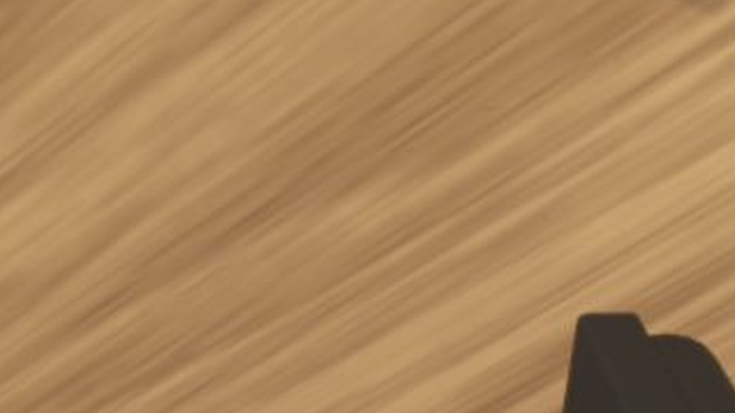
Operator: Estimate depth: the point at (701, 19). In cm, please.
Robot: About 22.0 centimetres
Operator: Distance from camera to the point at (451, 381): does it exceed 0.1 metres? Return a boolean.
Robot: True
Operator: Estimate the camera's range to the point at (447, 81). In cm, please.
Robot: About 22.3 centimetres
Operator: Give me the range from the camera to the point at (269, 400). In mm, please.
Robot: About 256 millimetres
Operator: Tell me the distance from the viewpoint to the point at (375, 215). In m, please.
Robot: About 0.235 metres
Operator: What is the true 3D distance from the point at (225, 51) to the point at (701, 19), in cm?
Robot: About 9.4 centimetres
